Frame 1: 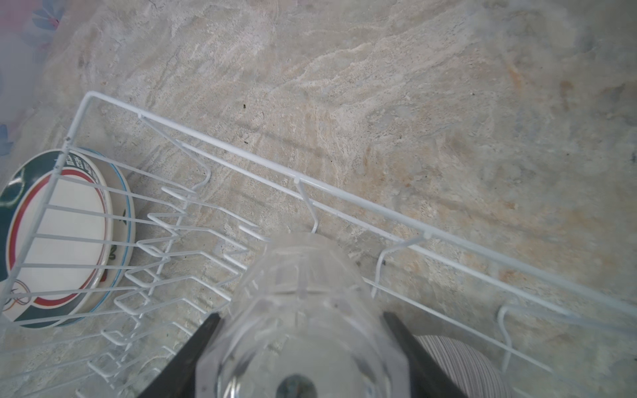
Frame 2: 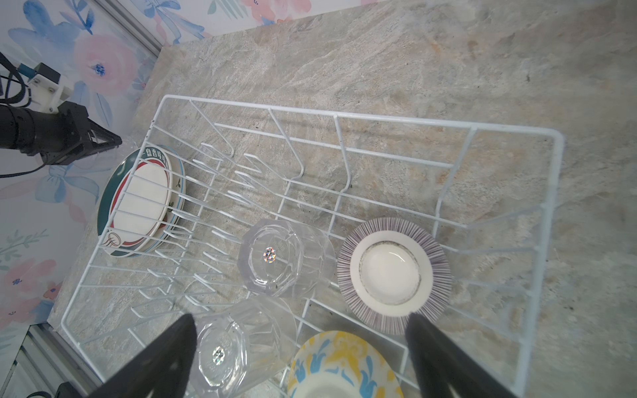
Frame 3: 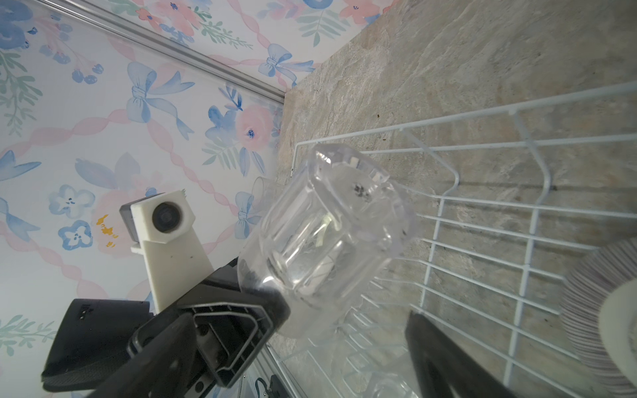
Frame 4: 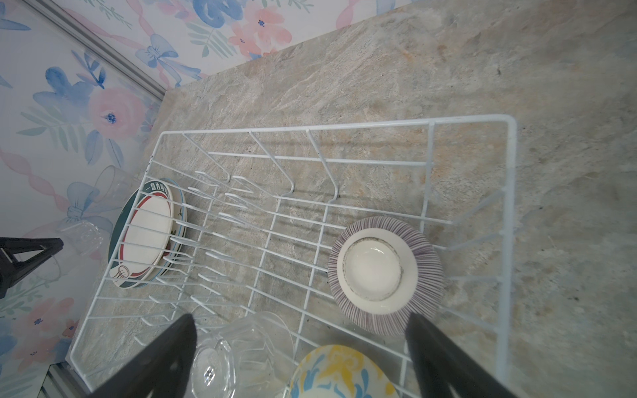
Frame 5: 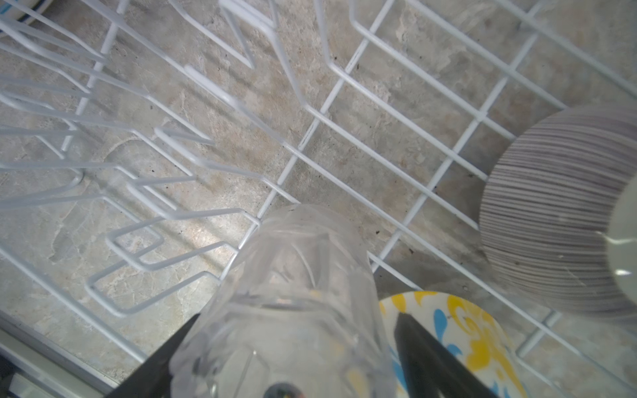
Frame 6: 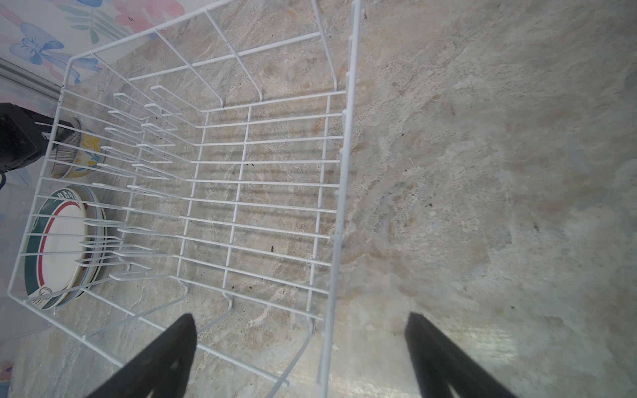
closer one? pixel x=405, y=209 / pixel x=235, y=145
Pixel x=405, y=209
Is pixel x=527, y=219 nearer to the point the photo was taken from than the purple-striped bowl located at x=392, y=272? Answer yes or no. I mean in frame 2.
No
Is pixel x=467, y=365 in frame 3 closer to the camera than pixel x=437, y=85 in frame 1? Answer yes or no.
Yes
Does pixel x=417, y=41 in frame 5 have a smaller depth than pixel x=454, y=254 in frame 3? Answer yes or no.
Yes
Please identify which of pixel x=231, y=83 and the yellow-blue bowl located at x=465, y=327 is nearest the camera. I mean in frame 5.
The yellow-blue bowl located at x=465, y=327
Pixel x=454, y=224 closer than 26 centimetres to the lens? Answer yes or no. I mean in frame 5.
Yes
